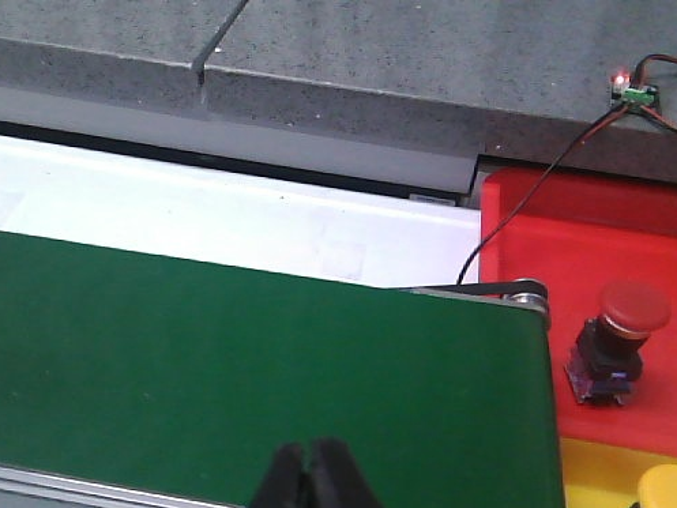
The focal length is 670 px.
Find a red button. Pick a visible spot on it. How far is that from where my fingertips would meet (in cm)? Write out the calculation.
Where the fingertips would meet: pixel (325, 495), depth ≈ 11.7 cm
Red button: pixel (636, 307), depth ≈ 37.2 cm
Forward = object depth - fingertip depth = 37.2 - 11.7 = 25.5 cm
Right of the fingertips ≈ 17.8 cm
Down from the fingertips ≈ -3.4 cm
Total distance = √(forward² + right² + down²) = √(25.5² + 17.8² + (-3.4)²) = 31.3 cm
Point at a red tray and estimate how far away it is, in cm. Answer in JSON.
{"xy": [589, 232], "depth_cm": 53.4}
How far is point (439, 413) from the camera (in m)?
0.328
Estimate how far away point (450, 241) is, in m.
0.528
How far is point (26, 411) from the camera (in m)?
0.319
